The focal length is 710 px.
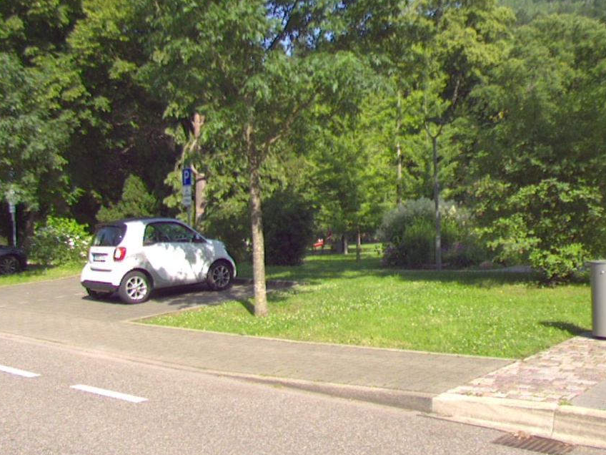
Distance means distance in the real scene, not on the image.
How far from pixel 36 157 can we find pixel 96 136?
18708mm

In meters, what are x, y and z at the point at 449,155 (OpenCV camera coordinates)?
(5.87, -2.78, 28.34)

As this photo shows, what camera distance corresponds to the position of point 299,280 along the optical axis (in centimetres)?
1485

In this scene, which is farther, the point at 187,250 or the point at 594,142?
the point at 187,250

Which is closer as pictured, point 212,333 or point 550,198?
point 212,333

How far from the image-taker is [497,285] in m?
12.2

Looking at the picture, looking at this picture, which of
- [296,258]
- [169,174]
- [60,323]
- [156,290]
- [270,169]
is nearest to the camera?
[60,323]

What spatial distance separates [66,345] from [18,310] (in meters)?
4.54

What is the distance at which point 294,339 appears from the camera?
884 centimetres

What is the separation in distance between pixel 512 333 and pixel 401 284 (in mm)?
5680

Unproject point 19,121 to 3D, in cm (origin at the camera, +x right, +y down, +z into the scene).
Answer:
(-690, -250, 1759)

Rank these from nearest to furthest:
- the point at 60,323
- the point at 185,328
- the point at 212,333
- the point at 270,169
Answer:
the point at 212,333, the point at 185,328, the point at 60,323, the point at 270,169

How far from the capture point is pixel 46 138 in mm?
18384

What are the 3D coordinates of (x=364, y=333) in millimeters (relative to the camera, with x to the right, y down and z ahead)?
(739, 1233, 8512)

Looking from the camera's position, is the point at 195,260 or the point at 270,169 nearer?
the point at 195,260

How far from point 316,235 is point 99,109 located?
20.1 meters

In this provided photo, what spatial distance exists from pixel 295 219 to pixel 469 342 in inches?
454

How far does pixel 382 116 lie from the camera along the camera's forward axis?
32241mm

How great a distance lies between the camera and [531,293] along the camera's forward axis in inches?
433

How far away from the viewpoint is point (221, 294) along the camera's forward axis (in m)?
14.0

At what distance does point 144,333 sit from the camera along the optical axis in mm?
9988

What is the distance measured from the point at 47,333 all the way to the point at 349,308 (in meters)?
4.54

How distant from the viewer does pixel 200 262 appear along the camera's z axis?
14.1 meters
